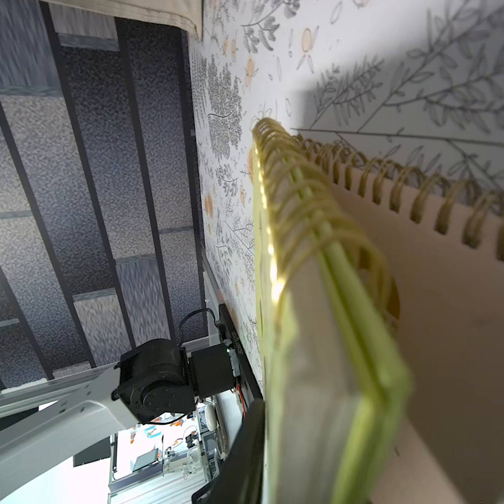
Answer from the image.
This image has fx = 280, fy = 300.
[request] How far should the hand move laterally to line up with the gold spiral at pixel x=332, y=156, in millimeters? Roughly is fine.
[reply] 23 mm to the right.
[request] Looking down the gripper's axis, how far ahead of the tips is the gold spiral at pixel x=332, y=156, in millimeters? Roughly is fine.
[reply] About 76 mm.
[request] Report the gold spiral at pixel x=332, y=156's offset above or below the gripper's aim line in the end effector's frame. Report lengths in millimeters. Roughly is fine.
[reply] 67 mm up.
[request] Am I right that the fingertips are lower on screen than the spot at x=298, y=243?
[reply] Yes.
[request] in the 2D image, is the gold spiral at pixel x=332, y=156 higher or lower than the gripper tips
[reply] Higher.
